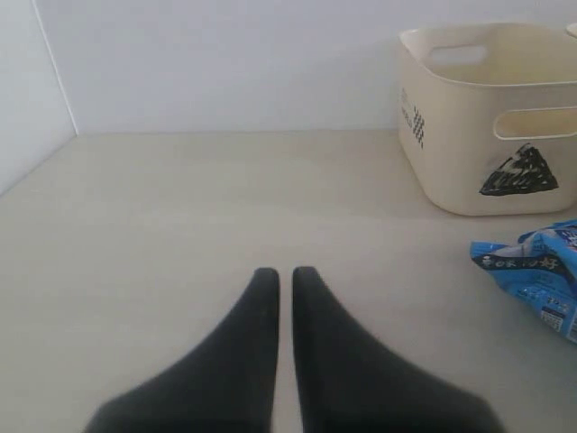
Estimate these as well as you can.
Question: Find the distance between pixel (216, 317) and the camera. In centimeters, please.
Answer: 35.7

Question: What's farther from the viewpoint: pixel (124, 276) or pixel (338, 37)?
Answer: pixel (338, 37)

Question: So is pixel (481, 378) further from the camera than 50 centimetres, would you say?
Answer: No.

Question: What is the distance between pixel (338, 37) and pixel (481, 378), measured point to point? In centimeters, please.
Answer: 44.9

